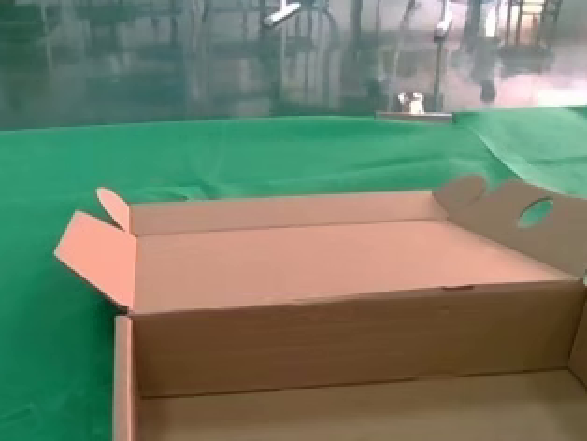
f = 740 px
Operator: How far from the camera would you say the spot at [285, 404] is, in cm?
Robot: It's about 38.0 centimetres away.
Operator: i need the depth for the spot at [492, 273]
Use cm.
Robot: Somewhere near 45.0 centimetres.
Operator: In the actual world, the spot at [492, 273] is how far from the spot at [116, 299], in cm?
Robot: Somewhere around 22.2 centimetres.
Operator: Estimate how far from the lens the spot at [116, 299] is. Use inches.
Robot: Estimated at 14.6 inches.
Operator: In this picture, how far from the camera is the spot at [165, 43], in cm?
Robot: Roughly 356.2 centimetres.
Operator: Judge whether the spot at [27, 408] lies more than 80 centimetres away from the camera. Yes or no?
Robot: no
